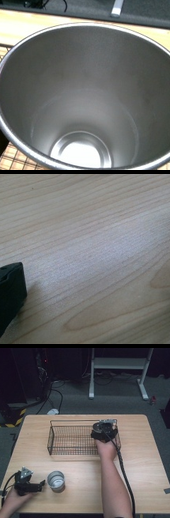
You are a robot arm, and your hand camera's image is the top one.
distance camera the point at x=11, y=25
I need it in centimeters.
30.2 cm.
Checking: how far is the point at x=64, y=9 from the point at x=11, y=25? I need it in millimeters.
1266 mm.
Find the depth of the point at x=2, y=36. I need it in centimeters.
28.5 cm.
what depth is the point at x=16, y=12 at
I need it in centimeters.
32.4 cm.
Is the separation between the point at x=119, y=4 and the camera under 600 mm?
No.
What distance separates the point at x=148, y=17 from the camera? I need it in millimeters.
1386 mm.
